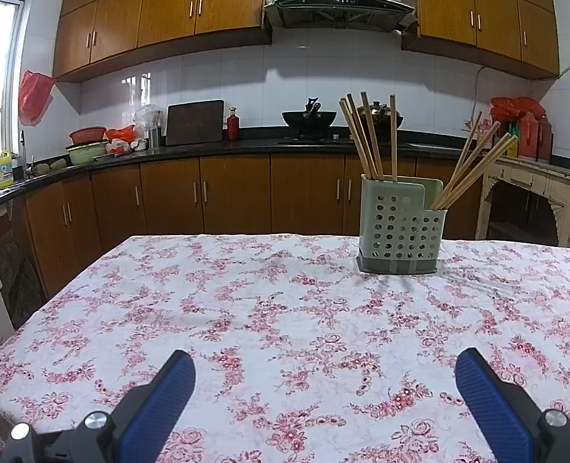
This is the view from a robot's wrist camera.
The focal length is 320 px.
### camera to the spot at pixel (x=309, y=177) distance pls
Its depth is about 164.0 cm.

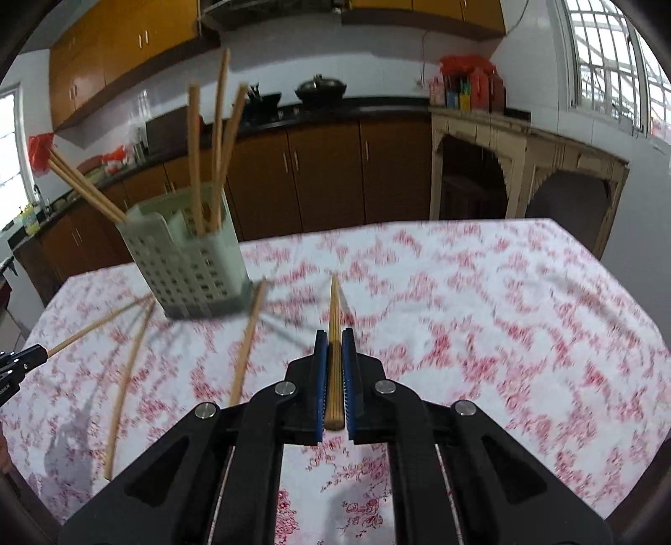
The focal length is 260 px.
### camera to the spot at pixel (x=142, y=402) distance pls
Its depth is about 19.3 cm.

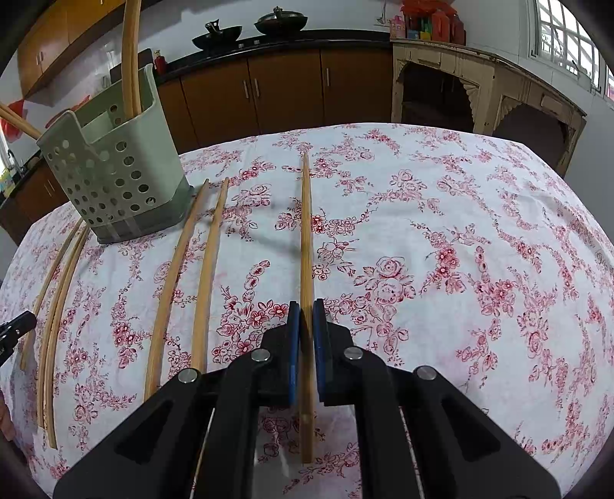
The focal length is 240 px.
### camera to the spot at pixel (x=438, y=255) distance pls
Its depth is about 15.1 cm.

